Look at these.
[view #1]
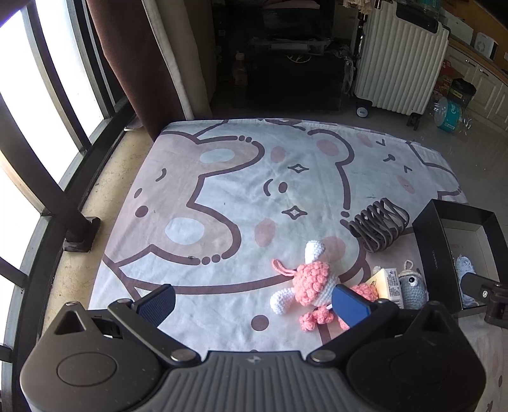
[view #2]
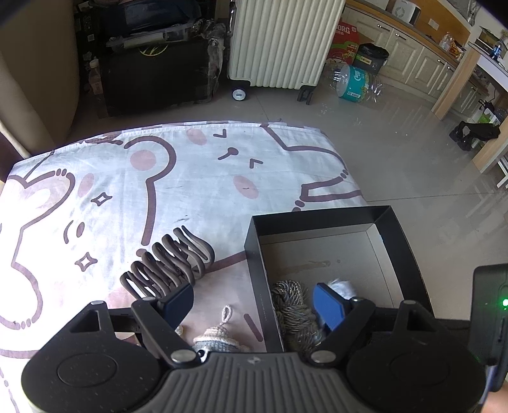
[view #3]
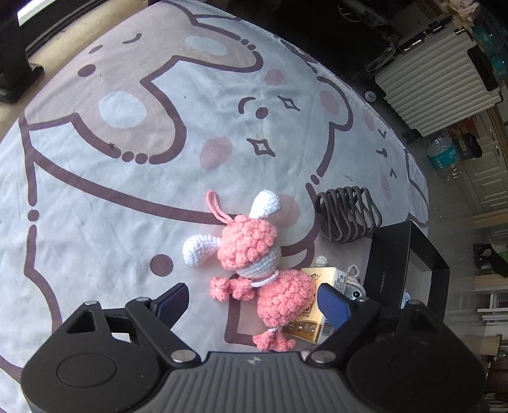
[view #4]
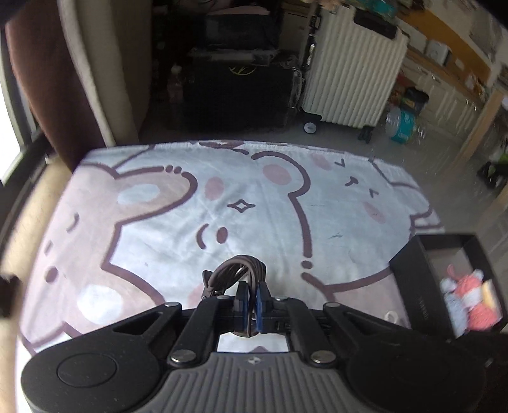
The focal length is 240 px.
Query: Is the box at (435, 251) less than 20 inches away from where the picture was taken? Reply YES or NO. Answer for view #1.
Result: YES
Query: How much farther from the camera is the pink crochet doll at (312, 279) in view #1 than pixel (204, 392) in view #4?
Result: 8.2 inches
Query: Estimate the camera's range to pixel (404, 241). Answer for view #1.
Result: around 13.0 inches
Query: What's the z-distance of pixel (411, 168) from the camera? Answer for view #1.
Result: around 16.8 inches
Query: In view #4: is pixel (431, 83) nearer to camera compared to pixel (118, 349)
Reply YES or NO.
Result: NO
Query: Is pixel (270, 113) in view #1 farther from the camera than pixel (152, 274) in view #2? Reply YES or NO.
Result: YES
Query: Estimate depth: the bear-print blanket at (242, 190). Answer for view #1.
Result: around 15.3 inches
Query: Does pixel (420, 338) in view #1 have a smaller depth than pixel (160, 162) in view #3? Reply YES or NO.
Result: YES
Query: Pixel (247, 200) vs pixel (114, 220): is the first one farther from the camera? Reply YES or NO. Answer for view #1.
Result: NO
